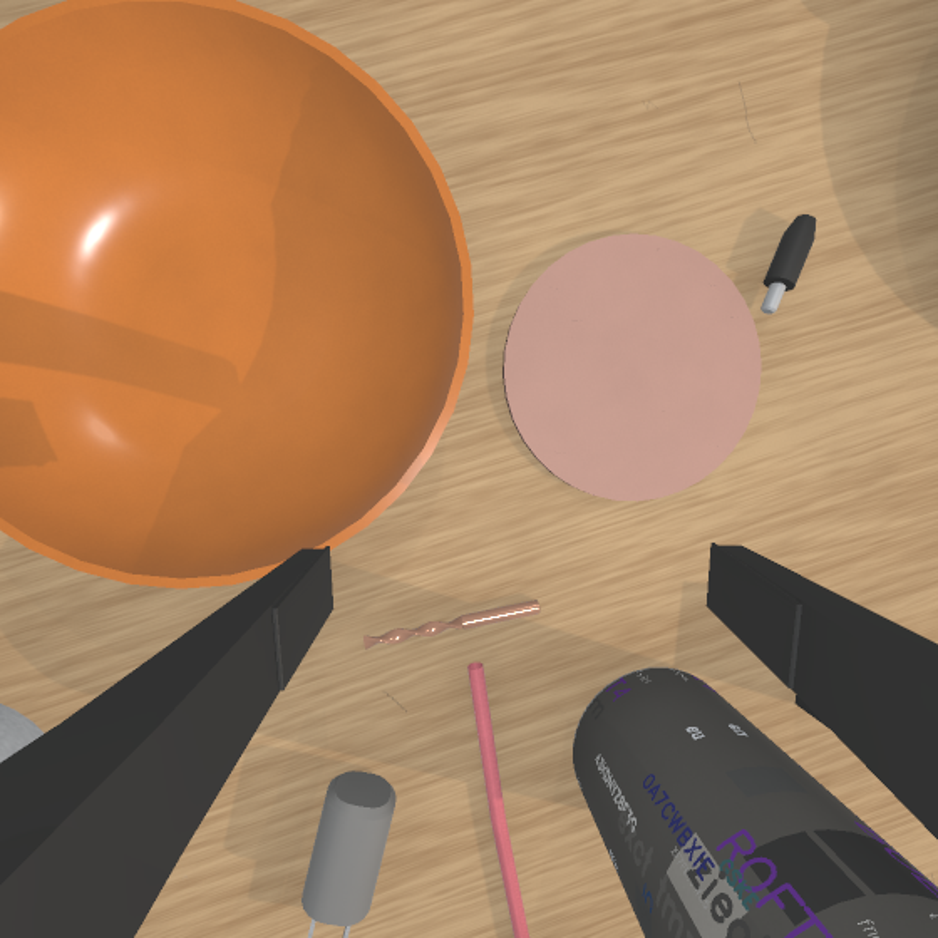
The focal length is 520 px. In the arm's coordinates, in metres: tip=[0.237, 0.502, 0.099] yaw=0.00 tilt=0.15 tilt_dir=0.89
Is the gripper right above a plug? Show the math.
Plug: at (349, 850)
Going straight down, the gripper lands at: (482, 521)
Offset right in the picture ~ -0.050 m
Offset up in the picture ~ -0.108 m
Picture right, in the arm's axes = (cos(yaw), sin(yaw)) = (cos(0.00), sin(0.00)) = (1.000, 0.000)
Picture up, in the arm's axes = (-sin(yaw), cos(yaw)) = (0.000, 1.000)
Move = offset right * picture right + offset up * picture up = -0.050 * (1.000, 0.000) + (-0.108) * (0.000, 1.000) = (-0.050, -0.108) m
Target = tip + move = (0.237, 0.502) + (-0.050, -0.108) = (0.187, 0.394) m
Distance to move = sqrt((-0.050)**2 + (-0.108)**2) = 0.119 m
Lined up (within 0.02 m)? 0.119 >= 0.02, so no
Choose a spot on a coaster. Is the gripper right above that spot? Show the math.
Coaster: at (632, 367)
Going straight down, the gripper lands at: (482, 521)
Offset right in the picture ~ 0.057 m
Offset up in the picture ~ 0.058 m
Picture right, in the arm's axes = (cos(yaw), sin(yaw)) = (cos(0.00), sin(0.00)) = (1.000, 0.000)
Picture up, in the arm's axes = (-sin(yaw), cos(yaw)) = (0.000, 1.000)
Move = offset right * picture right + offset up * picture up = 0.057 * (1.000, 0.000) + 0.058 * (0.000, 1.000) = (0.057, 0.058) m
Target = tip + move = (0.237, 0.502) + (0.057, 0.058) = (0.294, 0.560) m
Distance to move = sqrt(0.057**2 + 0.058**2) = 0.081 m
Lined up (within 0.02 m)? 0.081 >= 0.02, so no
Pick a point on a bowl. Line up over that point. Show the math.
Bowl: at (213, 292)
Going straight down, the gripper lands at: (482, 521)
Offset right in the picture ~ -0.094 m
Offset up in the picture ~ 0.084 m
Picture right, in the arm's axes = (cos(yaw), sin(yaw)) = (cos(0.00), sin(0.00)) = (1.000, 0.000)
Picture up, in the arm's axes = (-sin(yaw), cos(yaw)) = (0.000, 1.000)
Move = offset right * picture right + offset up * picture up = -0.094 * (1.000, 0.000) + 0.084 * (0.000, 1.000) = (-0.094, 0.084) m
Target = tip + move = (0.237, 0.502) + (-0.094, 0.084) = (0.143, 0.586) m
Distance to move = sqrt((-0.094)**2 + 0.084**2) = 0.126 m
Lined up before the move (within 0.02 m)? 0.126 >= 0.02, so no
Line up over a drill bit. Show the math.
Drill bit: at (459, 623)
Going straight down, the gripper lands at: (482, 521)
Offset right in the picture ~ -0.010 m
Offset up in the picture ~ -0.038 m
Picture right, in the arm's axes = (cos(yaw), sin(yaw)) = (cos(0.00), sin(0.00)) = (1.000, 0.000)
Picture up, in the arm's axes = (-sin(yaw), cos(yaw)) = (0.000, 1.000)
Move = offset right * picture right + offset up * picture up = -0.010 * (1.000, 0.000) + (-0.038) * (0.000, 1.000) = (-0.010, -0.038) m
Target = tip + move = (0.237, 0.502) + (-0.010, -0.038) = (0.227, 0.464) m
Distance to move = sqrt((-0.010)**2 + (-0.038)**2) = 0.039 m
Lined up before the move (within 0.02 m)? 0.039 >= 0.02, so no
